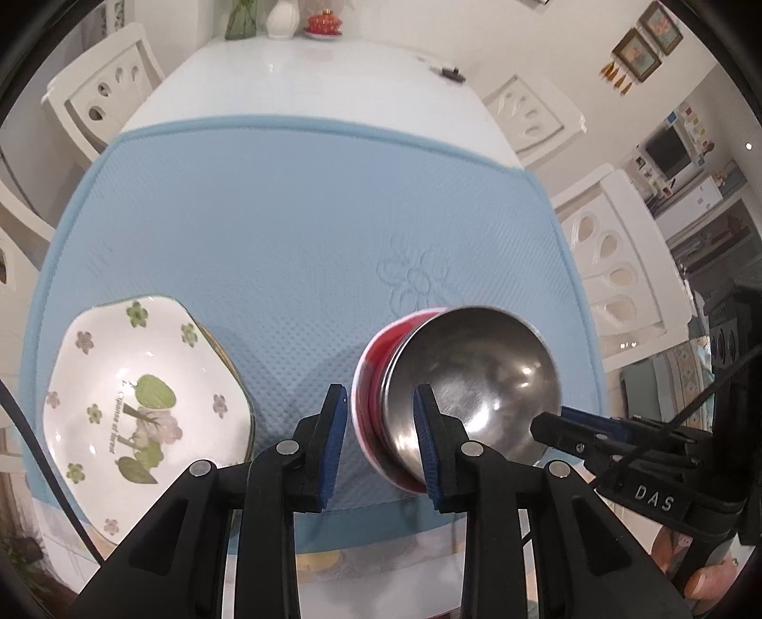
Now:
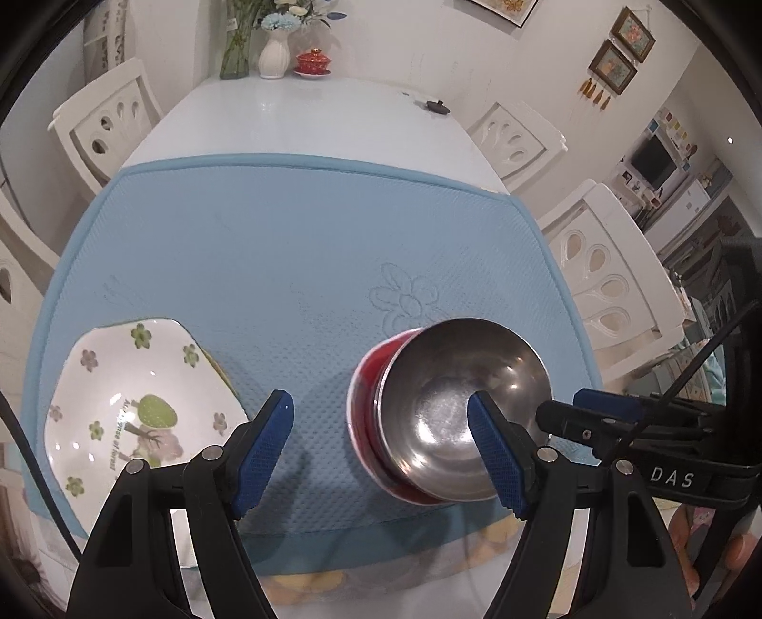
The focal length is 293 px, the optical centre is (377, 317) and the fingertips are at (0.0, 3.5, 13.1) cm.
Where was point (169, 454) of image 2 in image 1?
[168, 437]
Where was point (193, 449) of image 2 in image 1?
[193, 431]
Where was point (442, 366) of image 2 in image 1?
[450, 352]
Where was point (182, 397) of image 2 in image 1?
[181, 377]
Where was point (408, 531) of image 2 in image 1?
[406, 513]
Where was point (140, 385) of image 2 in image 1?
[137, 366]
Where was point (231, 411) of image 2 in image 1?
[231, 393]
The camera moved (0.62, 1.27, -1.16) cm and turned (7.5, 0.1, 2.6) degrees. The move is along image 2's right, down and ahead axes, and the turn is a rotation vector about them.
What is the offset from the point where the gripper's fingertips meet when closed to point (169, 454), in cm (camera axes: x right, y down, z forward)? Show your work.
In image 1: (168, 437)
Lens distortion: too large to triangulate
Depth by eye ~ 16.0 cm
Right of the camera ~ -15.7 cm
Down from the camera ~ 10.3 cm
Offset = (right, down, depth) - fingertips = (-15.7, 10.3, 16.0) - (0.0, 3.5, 13.1) = (-15.7, 6.8, 2.9) cm
Would closing now pinch that exact spot? no
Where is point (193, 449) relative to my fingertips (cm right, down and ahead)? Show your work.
In image 1: (193, 431)
Lens distortion: too large to triangulate
Depth by eye ~ 16.9 cm
Right of the camera ~ -13.7 cm
Down from the camera ~ 9.8 cm
Offset = (right, down, depth) - fingertips = (-13.7, 9.8, 16.9) - (0.0, 3.5, 13.1) = (-13.7, 6.3, 3.8) cm
Would closing now pinch that exact spot? no
